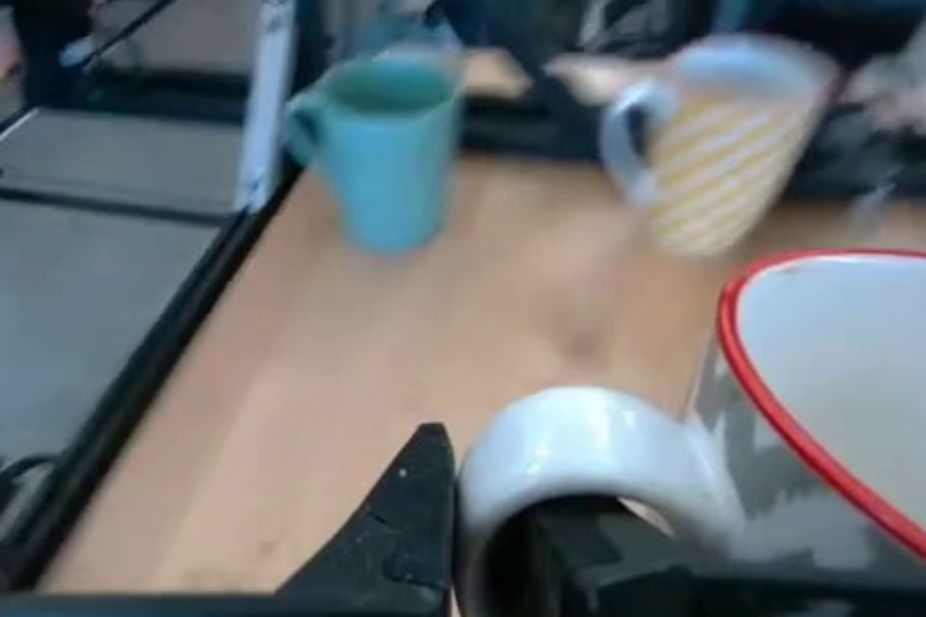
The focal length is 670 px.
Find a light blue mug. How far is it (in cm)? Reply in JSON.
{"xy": [373, 121], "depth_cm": 37.5}
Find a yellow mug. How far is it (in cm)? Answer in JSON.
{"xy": [729, 102], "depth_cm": 36.4}
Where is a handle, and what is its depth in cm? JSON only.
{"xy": [648, 98], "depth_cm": 40.4}
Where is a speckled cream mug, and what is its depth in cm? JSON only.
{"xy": [914, 446], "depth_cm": 13.0}
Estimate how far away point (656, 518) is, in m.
0.08
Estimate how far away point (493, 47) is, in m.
0.48
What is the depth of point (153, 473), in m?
0.33
